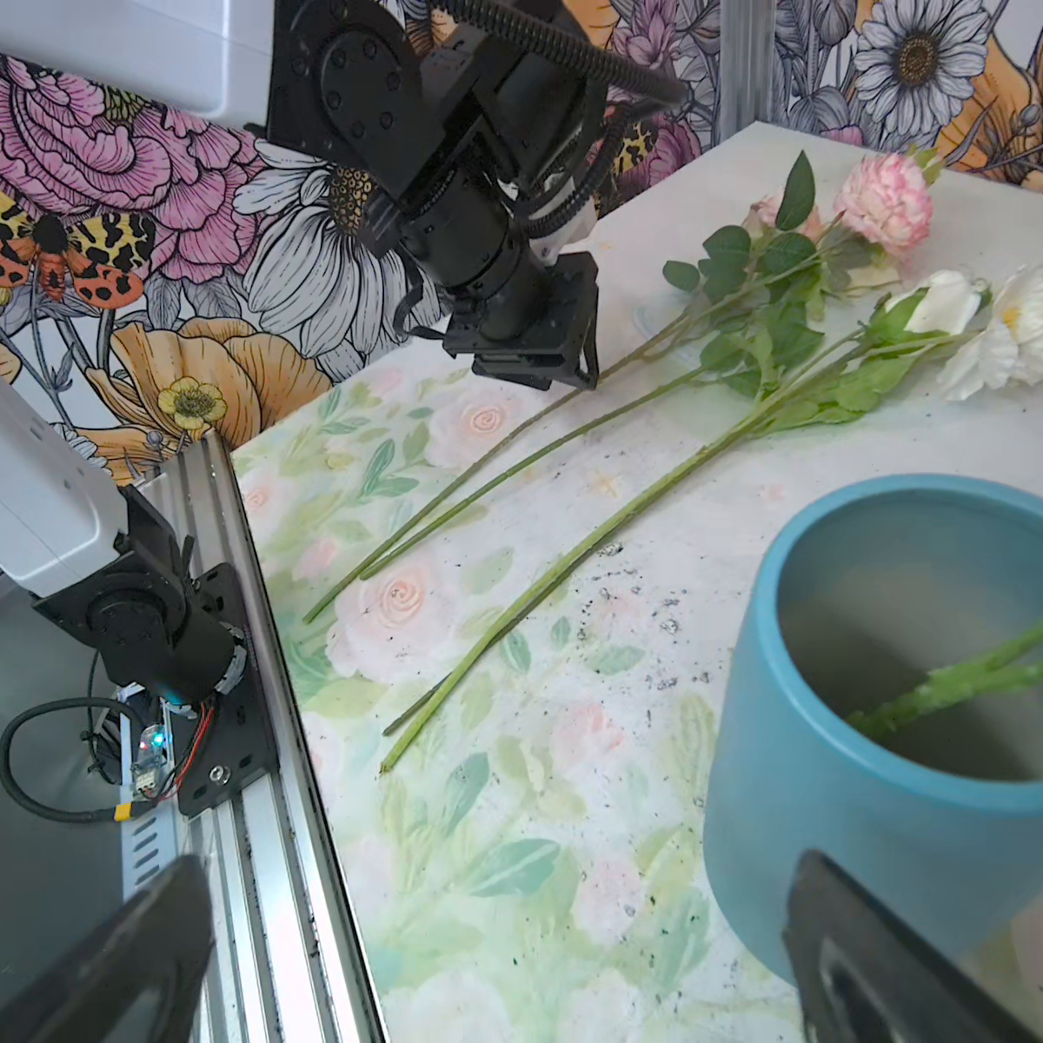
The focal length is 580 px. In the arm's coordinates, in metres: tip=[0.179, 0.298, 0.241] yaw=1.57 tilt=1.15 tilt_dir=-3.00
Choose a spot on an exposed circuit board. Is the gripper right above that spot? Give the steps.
Exposed circuit board: at (149, 759)
Spot straight below the gripper: (645, 983)
Error right in the image ≈ -0.332 m
Error up in the image ≈ 0.134 m
Image right, in the arm's axes = (cos(yaw), sin(yaw)) = (cos(1.57), sin(1.57)) = (0.001, 1.000)
Image up, in the arm's axes = (-sin(yaw), cos(yaw)) = (-1.000, 0.001)
Move = error right · image right + error up · image up = -0.332 · (0.001, 1.000) + 0.134 · (-1.000, 0.001) = (-0.134, -0.332) m
Goal = tip + move = (0.179, 0.298) + (-0.134, -0.332) = (0.045, -0.034) m
Distance to move = √((-0.134)² + (-0.332)²) = 0.358 m
Lined up (within 0.02 m)? 0.358 ≥ 0.02, so no
